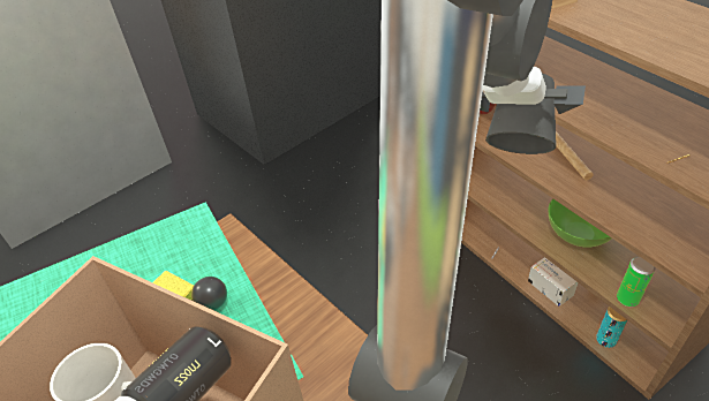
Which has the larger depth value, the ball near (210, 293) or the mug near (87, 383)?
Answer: the ball
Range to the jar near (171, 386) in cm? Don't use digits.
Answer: fifty-eight centimetres
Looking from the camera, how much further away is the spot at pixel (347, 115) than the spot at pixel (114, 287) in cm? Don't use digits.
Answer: one hundred sixty-six centimetres
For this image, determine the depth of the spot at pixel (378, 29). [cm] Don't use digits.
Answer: two hundred twenty-eight centimetres
